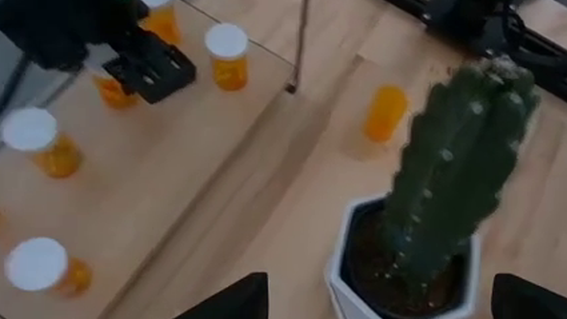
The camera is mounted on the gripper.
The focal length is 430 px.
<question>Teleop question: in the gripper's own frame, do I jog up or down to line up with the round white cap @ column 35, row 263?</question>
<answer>Down.</answer>
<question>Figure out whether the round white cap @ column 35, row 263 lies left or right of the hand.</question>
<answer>Left.</answer>
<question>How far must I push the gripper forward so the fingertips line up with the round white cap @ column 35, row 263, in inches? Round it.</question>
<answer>~9 in.</answer>
